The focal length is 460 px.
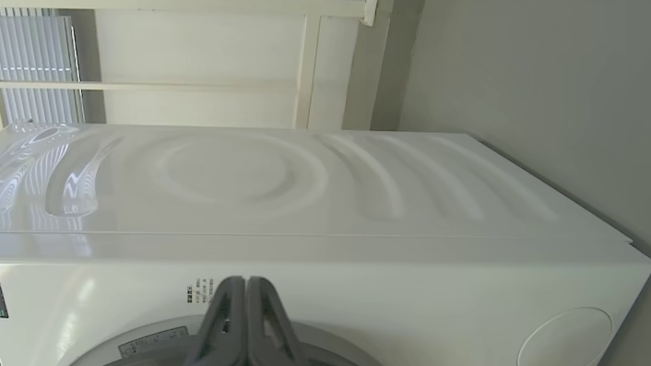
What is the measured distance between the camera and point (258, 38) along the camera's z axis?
1074mm

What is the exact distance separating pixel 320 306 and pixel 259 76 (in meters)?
0.796

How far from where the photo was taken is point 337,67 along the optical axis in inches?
45.46

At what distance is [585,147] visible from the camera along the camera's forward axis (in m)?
0.594

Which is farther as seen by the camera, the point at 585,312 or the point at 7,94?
the point at 7,94

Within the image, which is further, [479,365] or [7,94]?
[7,94]

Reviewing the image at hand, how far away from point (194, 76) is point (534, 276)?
34.61 inches

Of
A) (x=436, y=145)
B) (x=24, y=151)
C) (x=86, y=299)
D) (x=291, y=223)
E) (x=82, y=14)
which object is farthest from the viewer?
(x=82, y=14)

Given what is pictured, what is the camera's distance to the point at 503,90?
2.449ft

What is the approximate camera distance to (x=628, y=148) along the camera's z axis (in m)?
0.540

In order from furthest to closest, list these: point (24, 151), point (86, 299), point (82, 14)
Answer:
point (82, 14)
point (24, 151)
point (86, 299)

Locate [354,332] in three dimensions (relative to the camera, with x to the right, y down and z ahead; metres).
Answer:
(0.029, 0.147, 0.447)

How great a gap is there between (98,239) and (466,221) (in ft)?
1.238

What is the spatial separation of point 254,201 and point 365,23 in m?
0.706

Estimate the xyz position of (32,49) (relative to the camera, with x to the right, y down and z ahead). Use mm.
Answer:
(-700, -330, 987)

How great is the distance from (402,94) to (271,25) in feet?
1.113

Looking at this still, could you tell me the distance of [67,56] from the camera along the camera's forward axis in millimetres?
1010

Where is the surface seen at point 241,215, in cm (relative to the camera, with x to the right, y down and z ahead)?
(-8.7, 3.4, 46.5)

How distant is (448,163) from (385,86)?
422 mm

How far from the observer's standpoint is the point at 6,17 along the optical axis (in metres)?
0.952

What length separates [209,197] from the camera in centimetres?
49.1

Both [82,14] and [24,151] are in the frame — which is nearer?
[24,151]

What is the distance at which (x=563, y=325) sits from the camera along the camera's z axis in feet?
1.612
